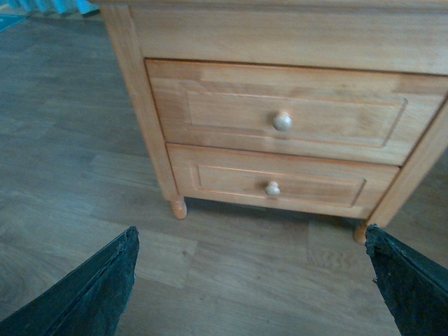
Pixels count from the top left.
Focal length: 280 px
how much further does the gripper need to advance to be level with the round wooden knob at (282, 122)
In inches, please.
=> Around 11 in
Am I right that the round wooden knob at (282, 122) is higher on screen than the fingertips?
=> Yes
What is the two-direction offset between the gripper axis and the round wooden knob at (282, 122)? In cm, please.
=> Right 7 cm, then down 6 cm
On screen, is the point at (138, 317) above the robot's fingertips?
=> No
